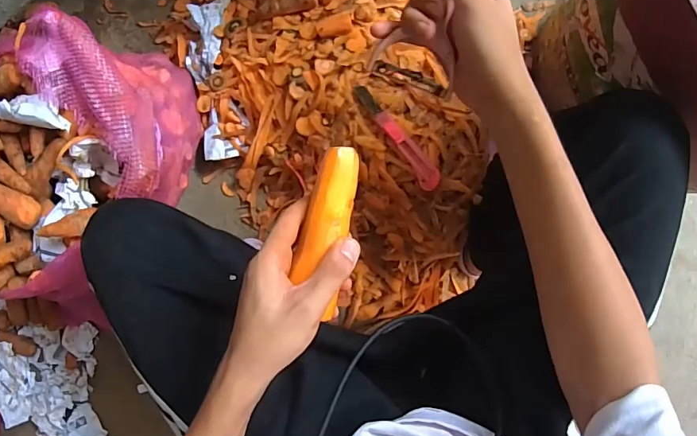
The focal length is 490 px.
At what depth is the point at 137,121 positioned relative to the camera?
59.9cm

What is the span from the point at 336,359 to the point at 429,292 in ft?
1.255

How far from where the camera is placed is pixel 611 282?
28.7cm

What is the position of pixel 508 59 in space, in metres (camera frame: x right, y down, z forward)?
(0.105, -0.102, 0.294)

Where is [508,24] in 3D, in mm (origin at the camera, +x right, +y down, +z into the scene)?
(107, -128, 293)

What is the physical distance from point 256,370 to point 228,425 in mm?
48

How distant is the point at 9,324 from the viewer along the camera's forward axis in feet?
2.710

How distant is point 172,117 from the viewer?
686 mm

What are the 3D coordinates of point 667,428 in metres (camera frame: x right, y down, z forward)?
(0.198, 0.121, 0.230)

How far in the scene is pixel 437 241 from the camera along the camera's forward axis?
73.4 centimetres

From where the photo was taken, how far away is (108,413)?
83.4 centimetres

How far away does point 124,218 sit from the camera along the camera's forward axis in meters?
0.427

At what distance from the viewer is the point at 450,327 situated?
0.391 metres

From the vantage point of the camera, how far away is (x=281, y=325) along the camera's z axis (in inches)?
12.21
